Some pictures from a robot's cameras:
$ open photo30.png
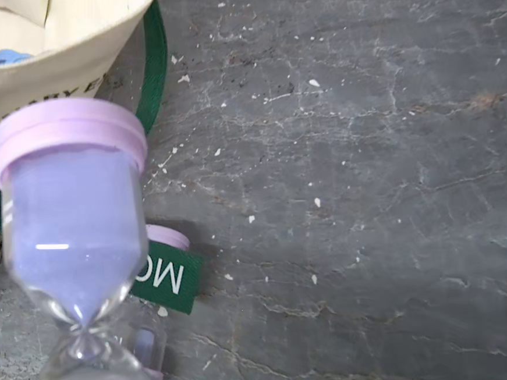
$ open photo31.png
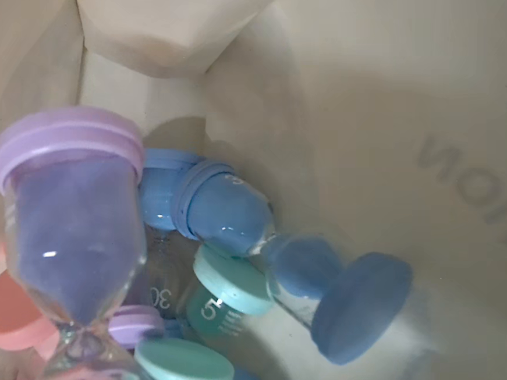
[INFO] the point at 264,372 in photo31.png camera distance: 20.7 cm
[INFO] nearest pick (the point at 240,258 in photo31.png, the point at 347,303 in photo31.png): the point at 347,303 in photo31.png
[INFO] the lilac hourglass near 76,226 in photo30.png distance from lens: 8.4 cm
